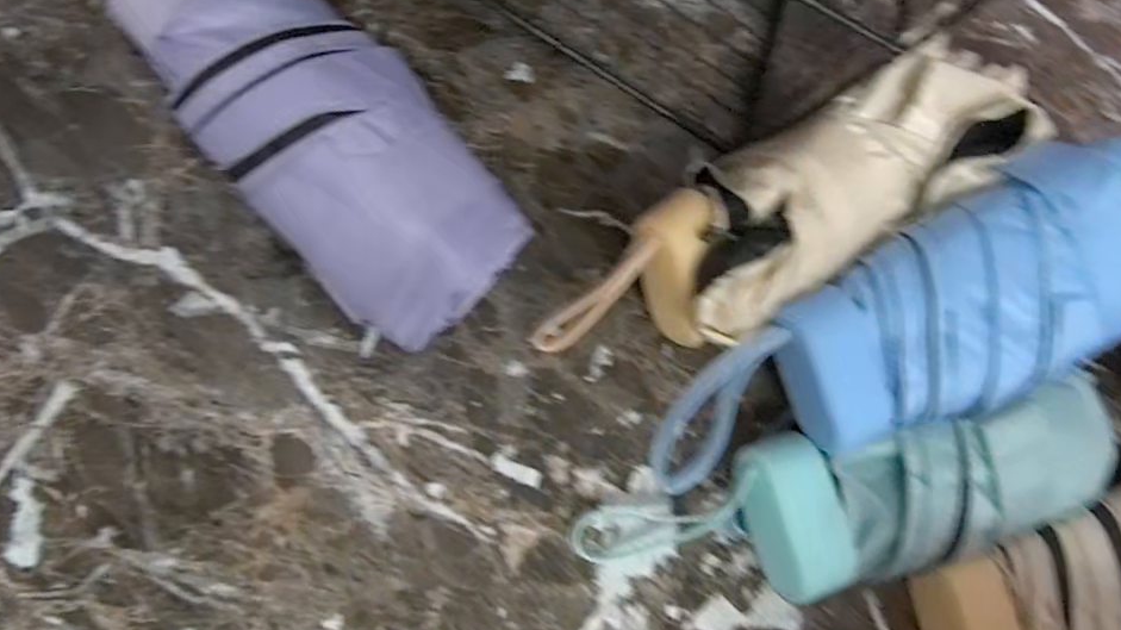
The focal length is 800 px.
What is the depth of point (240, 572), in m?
0.26
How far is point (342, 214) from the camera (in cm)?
25.8
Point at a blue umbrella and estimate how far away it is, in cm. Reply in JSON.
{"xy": [983, 292], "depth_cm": 27.6}
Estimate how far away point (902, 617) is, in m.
0.32
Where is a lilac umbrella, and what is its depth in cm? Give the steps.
Location: (316, 131)
Edge pixels: (222, 172), (373, 38)
Apparent size = sqrt((373 - 222)**2 + (172 - 38)**2) = 202 px
True size ~ 6.7 cm
Distance from the camera = focal length * true size / apparent size = 800 * 6.7 / 202 = 26.5 cm
